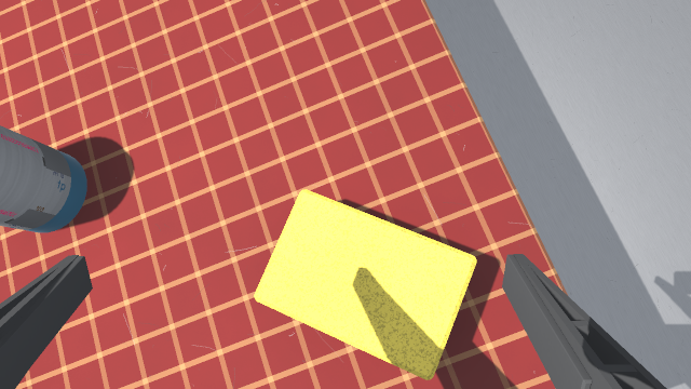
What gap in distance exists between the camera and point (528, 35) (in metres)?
1.28

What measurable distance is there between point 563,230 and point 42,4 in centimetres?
111.2

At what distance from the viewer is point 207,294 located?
0.29m

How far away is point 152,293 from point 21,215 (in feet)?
0.28

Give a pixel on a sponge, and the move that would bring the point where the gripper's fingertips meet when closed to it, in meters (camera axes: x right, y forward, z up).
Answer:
(367, 282), offset (0.022, 0.115, -0.024)

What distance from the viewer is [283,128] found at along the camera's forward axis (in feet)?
0.99

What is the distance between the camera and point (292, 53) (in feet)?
1.03

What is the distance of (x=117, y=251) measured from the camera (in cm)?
30.2

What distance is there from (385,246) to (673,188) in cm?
117.3

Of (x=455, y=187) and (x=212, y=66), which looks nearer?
(x=455, y=187)

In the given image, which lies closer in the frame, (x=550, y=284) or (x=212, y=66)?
(x=550, y=284)

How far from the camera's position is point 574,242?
3.766ft

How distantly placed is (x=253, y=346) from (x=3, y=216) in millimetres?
155

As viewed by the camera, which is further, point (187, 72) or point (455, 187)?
point (187, 72)

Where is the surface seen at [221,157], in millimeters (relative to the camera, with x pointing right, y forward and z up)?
(-77, 305, 23)

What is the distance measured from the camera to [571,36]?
4.132 ft

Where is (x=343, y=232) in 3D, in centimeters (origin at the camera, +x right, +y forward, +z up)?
(-0.1, 24.1, -1.9)

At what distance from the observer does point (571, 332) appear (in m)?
0.09
